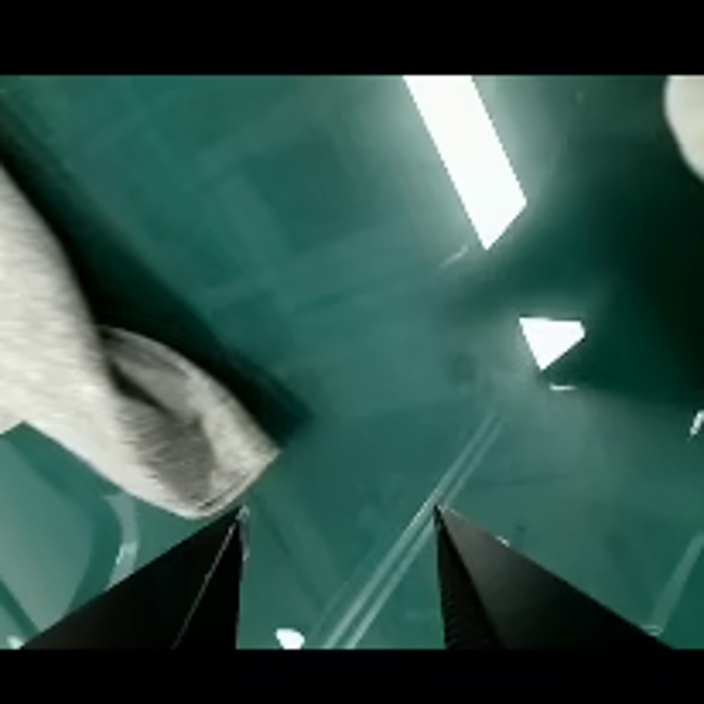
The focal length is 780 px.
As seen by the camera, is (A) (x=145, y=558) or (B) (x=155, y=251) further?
(A) (x=145, y=558)

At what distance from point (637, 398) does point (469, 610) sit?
2.79 inches

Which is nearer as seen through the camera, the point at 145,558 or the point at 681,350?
the point at 681,350

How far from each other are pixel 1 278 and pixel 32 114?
0.174 ft

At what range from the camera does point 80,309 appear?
23.8 cm

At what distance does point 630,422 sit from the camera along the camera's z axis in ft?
0.60

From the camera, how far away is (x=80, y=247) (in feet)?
0.77

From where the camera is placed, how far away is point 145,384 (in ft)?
0.79

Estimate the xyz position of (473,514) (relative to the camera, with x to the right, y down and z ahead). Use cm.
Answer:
(3.3, 4.5, 21.7)

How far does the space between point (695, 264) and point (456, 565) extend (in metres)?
0.08

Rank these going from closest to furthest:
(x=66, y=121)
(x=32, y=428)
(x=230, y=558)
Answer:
(x=230, y=558) → (x=66, y=121) → (x=32, y=428)

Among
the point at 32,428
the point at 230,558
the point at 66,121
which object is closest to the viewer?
the point at 230,558

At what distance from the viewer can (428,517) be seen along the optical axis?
22.5 cm

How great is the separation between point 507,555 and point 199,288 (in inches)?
4.84

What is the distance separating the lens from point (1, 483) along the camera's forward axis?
330 millimetres

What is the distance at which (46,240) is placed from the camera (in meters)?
0.23

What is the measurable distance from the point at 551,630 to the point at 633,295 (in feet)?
0.28

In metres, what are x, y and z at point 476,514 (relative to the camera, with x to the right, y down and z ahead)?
(0.034, 0.045, 0.216)

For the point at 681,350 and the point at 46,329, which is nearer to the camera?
the point at 681,350

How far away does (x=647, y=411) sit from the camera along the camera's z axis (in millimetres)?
180

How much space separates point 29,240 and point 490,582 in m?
0.18

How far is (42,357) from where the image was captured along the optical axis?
248 millimetres

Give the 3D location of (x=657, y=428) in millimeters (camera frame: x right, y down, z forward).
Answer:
(69, 18, 181)
